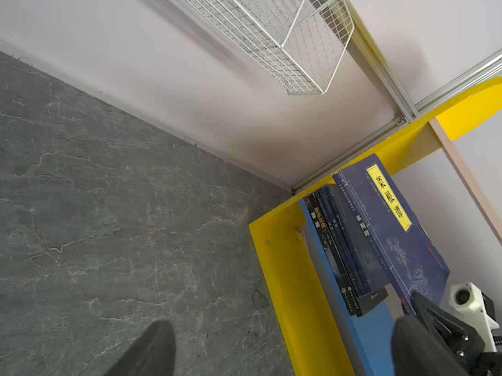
If one arm comes in from the left edge of the photo and another from the right, which arm is farther from the blue book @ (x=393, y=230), right or left?
left
Seen through the front of a slide of this image, which side holds the blue book, right or left?
right
